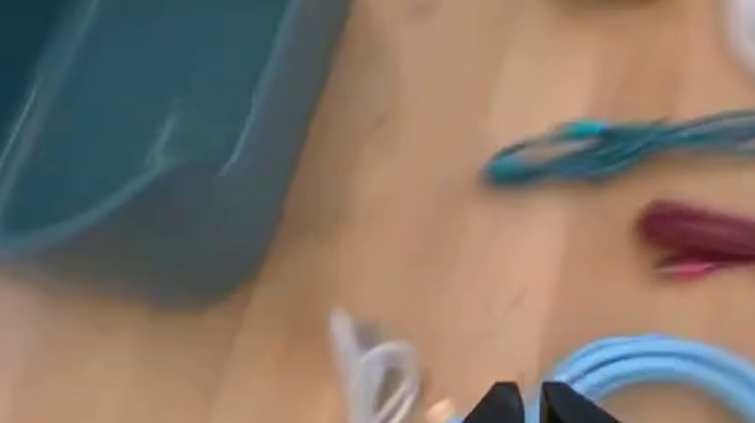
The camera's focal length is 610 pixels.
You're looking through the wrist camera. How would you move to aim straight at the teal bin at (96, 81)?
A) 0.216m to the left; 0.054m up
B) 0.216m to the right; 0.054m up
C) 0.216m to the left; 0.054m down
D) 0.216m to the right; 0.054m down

A)

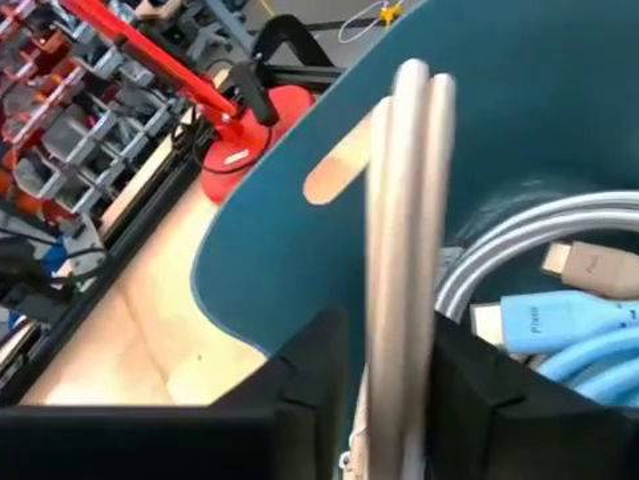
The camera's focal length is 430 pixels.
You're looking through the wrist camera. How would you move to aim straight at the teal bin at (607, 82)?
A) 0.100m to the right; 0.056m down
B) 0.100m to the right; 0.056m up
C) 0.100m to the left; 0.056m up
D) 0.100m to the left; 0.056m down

B)

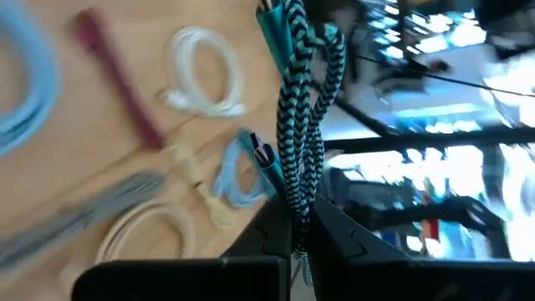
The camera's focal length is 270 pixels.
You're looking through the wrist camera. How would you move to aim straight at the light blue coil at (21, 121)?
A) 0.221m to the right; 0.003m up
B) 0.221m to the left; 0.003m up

B)

